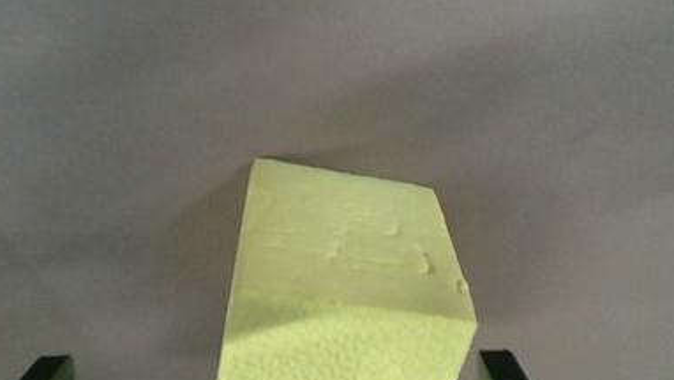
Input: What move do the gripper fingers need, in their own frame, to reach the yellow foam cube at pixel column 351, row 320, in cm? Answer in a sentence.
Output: It's 1.8 cm to the right, 1.1 cm up and 0.2 cm back.
